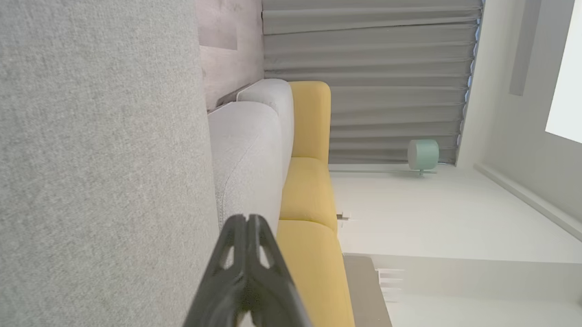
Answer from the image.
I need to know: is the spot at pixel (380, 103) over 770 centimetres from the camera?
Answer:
no
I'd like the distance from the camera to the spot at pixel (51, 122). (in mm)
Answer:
It's about 129 millimetres away.
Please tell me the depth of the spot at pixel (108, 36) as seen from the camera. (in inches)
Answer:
Somewhere near 6.8 inches.
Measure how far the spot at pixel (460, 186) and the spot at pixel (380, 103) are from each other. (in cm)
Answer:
It's about 113.9 centimetres.
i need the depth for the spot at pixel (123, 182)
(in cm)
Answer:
Depth: 17.8 centimetres.
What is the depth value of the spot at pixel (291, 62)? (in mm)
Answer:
The depth is 3619 millimetres.
